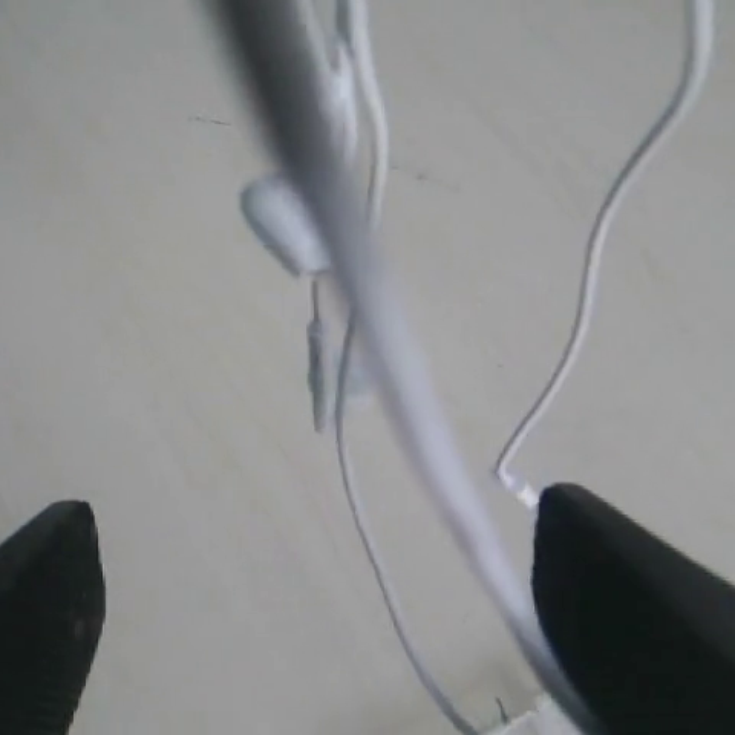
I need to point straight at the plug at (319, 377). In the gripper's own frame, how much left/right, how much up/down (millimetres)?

10mm right, 89mm down

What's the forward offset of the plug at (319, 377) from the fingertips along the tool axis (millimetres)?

274mm

